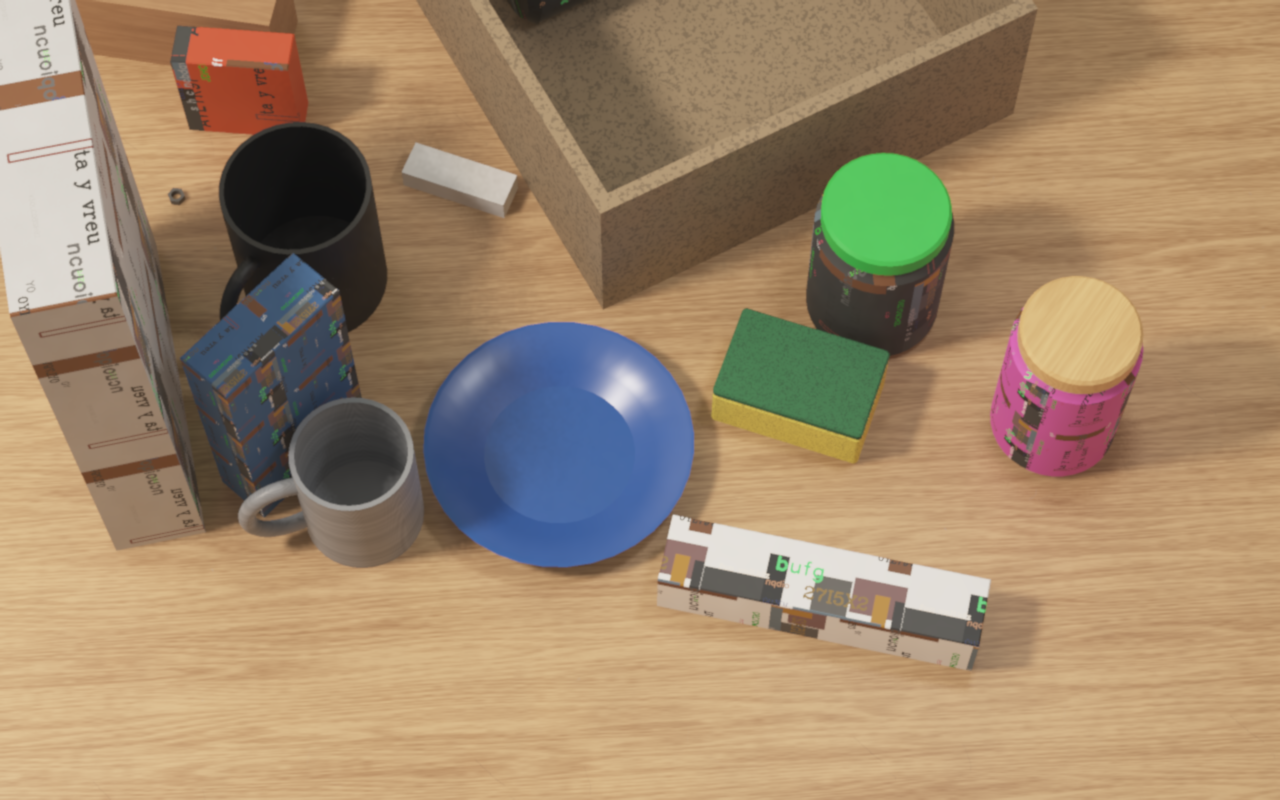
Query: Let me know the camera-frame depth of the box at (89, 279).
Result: Roughly 4.4 ft.
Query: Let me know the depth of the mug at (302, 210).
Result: Roughly 5.5 ft.
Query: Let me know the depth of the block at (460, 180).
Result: Roughly 5.6 ft.
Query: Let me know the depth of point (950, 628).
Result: Roughly 5.0 ft.
